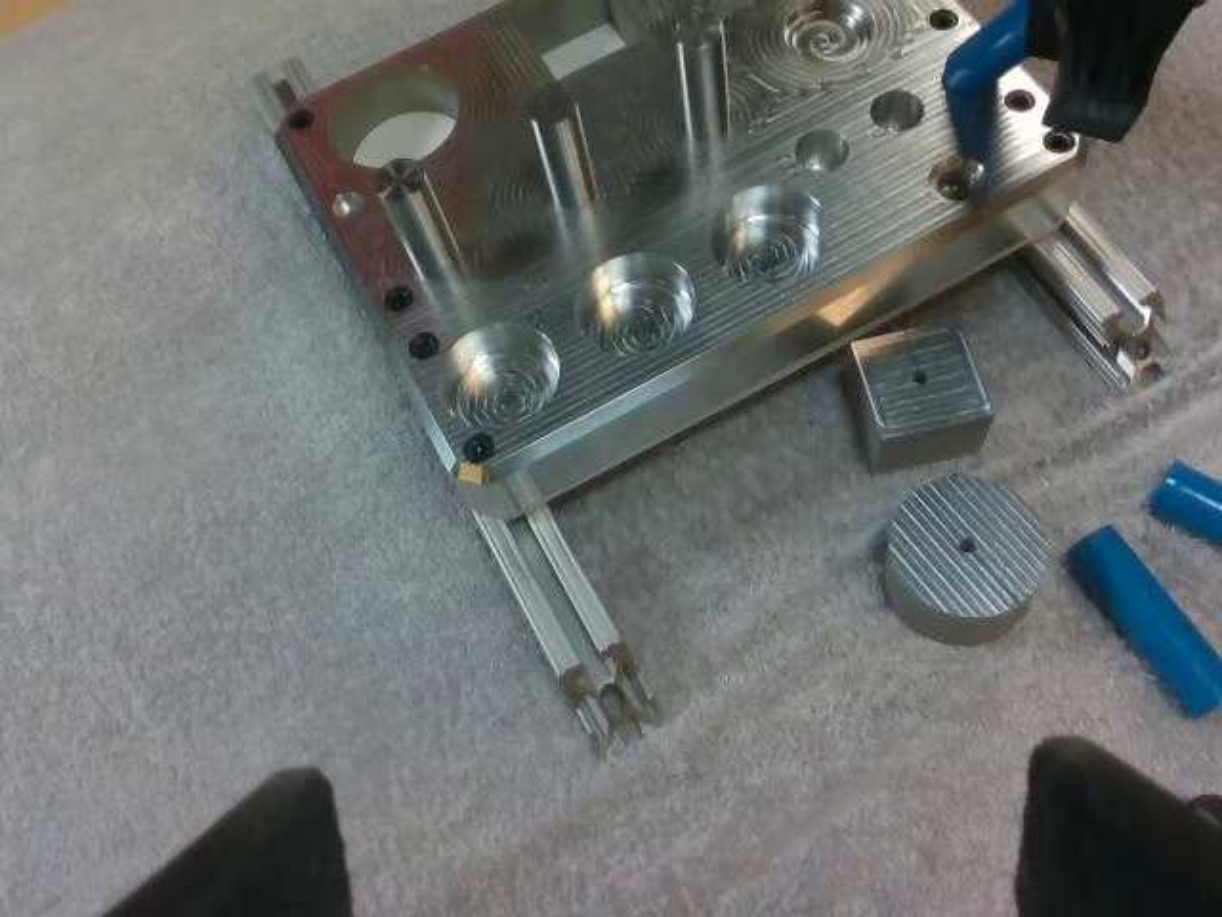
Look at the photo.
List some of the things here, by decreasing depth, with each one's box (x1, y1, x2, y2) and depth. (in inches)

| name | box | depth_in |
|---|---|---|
| silver metal board | [277, 0, 1081, 518] | 16.0 |
| metal square block | [846, 329, 995, 472] | 15.6 |

